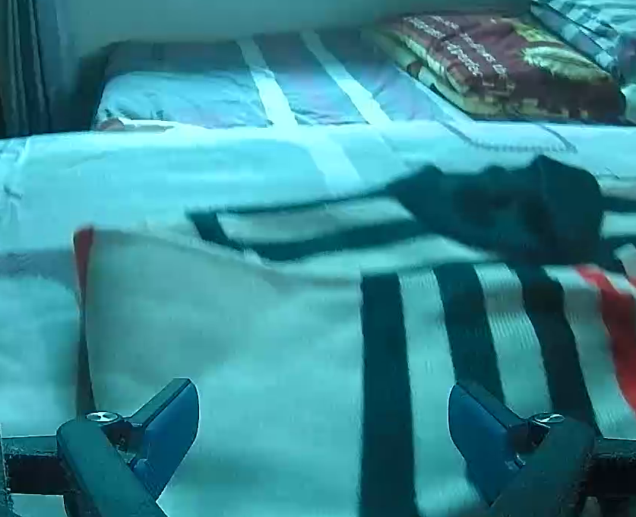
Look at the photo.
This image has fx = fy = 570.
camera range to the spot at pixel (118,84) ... 128.7 centimetres
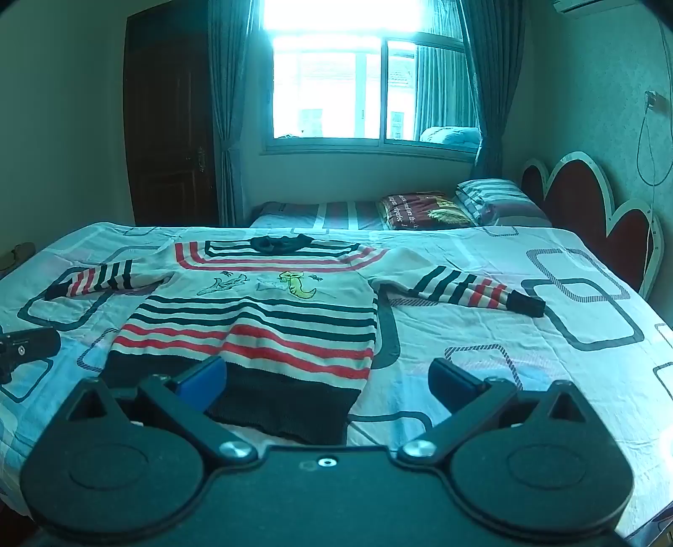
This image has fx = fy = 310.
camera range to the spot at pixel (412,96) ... 201.3 centimetres
